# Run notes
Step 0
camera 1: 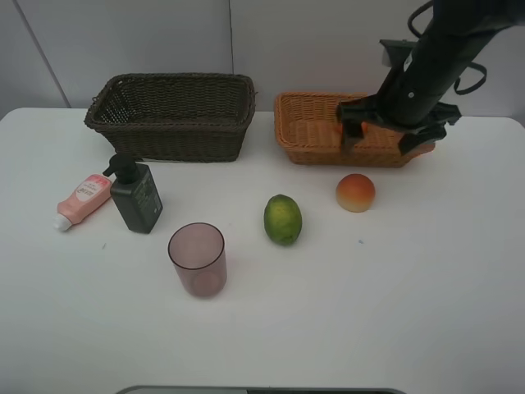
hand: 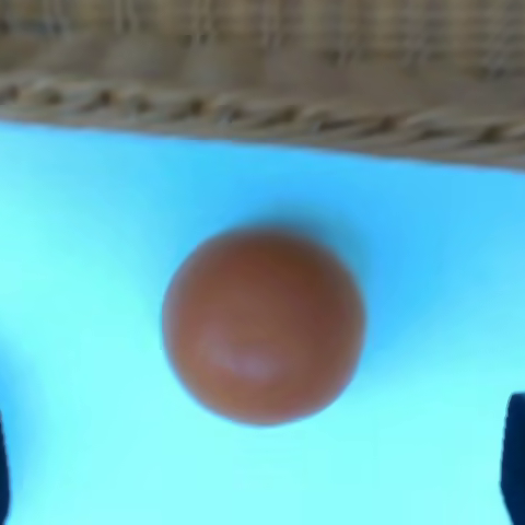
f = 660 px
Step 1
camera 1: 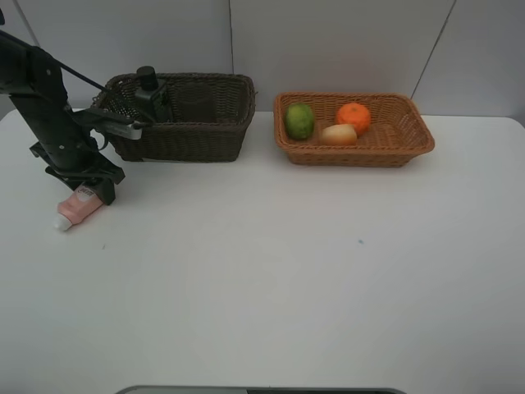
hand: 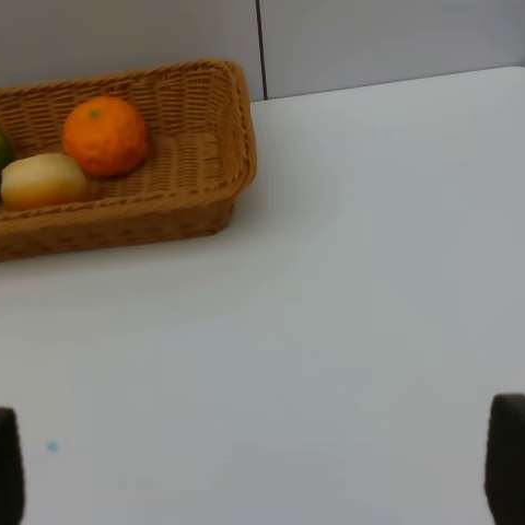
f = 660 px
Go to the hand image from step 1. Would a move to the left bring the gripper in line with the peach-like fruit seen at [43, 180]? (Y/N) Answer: Y
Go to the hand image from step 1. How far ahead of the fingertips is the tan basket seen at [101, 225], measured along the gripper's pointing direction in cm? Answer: about 38.5 centimeters
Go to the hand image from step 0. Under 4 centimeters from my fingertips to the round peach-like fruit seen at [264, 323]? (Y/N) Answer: N
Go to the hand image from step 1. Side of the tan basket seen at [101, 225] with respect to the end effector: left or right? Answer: left
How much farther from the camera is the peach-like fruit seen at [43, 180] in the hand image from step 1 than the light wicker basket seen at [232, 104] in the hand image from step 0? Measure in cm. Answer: 33.4 centimeters
